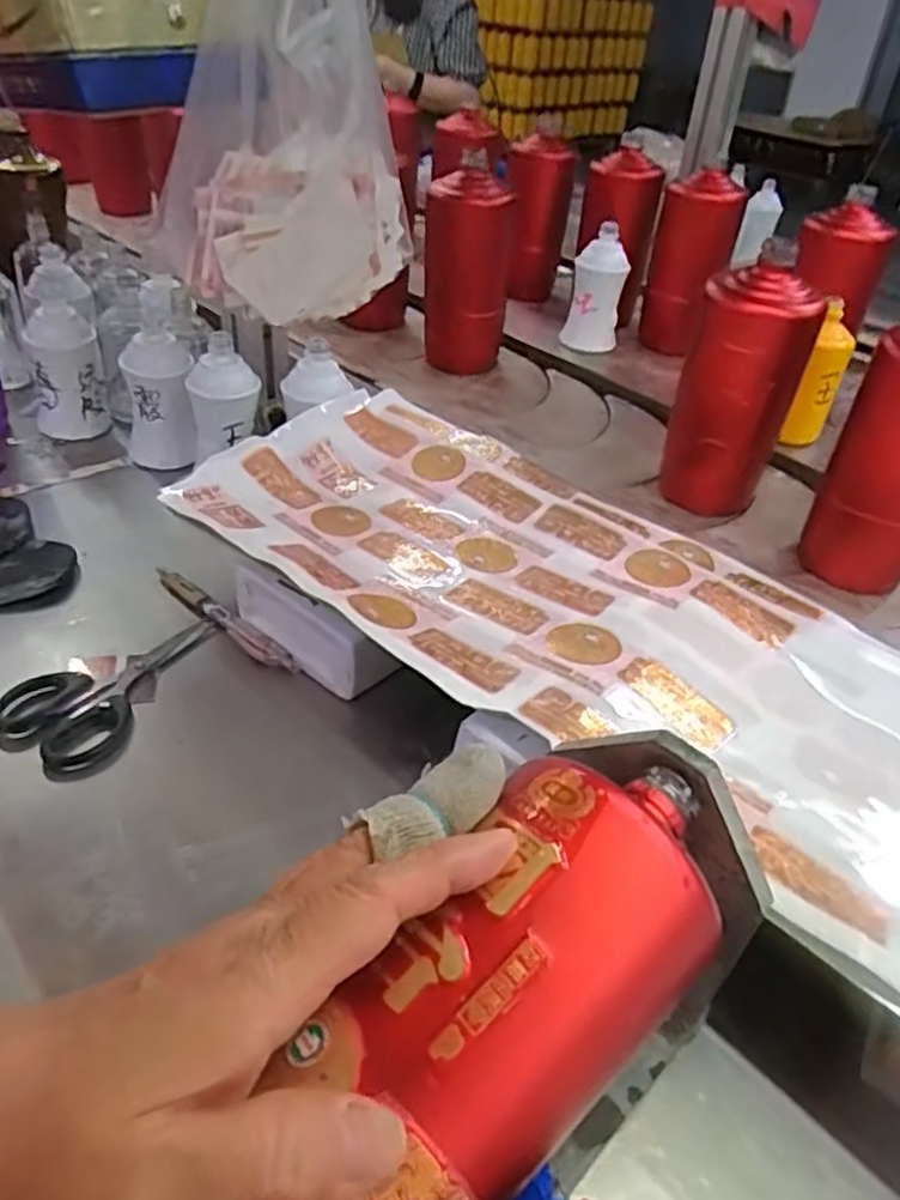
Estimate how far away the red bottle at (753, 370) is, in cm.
59.3
